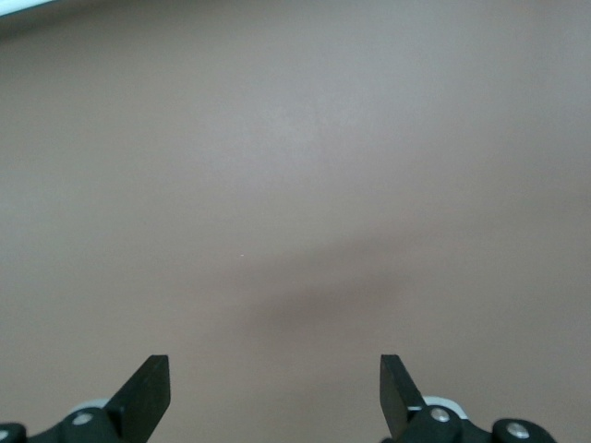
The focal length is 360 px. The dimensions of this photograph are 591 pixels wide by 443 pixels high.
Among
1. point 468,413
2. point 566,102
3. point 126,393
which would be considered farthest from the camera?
point 468,413

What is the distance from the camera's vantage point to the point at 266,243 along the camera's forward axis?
22.97 inches

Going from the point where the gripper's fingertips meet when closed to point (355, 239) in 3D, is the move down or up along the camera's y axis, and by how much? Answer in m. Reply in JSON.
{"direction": "up", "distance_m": 0.040}

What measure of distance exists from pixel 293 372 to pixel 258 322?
0.107 metres

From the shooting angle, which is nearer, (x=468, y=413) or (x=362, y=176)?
(x=362, y=176)

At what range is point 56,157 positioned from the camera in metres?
0.576

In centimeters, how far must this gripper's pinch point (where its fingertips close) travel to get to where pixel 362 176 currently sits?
43.7

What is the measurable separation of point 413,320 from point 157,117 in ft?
1.732

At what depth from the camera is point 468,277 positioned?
578mm

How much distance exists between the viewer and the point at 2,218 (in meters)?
0.594

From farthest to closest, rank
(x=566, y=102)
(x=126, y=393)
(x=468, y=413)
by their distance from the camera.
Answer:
(x=468, y=413) → (x=566, y=102) → (x=126, y=393)

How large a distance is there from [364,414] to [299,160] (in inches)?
17.67

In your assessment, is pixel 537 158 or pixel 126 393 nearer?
pixel 126 393

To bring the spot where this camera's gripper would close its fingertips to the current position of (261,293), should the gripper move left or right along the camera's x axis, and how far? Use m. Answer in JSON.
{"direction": "left", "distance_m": 0.050}

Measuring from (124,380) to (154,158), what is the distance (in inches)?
15.46

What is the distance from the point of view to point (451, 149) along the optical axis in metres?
0.553

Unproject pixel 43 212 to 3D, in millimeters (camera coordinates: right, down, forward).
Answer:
(-423, -21, 590)

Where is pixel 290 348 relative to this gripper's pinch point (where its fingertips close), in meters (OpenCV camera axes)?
(-0.003, 0.146, 0.442)

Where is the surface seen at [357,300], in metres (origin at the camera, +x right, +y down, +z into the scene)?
(0.098, 0.124, 0.590)

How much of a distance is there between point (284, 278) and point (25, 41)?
0.549 metres

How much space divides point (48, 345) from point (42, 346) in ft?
0.039

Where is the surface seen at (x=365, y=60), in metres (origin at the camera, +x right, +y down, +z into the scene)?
(0.101, -0.250, 0.540)

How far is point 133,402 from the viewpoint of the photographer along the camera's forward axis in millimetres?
117

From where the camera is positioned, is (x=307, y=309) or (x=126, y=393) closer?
(x=126, y=393)

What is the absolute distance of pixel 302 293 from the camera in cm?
59.3

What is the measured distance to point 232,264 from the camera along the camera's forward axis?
0.590 meters

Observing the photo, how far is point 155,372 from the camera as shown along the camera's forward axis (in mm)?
136
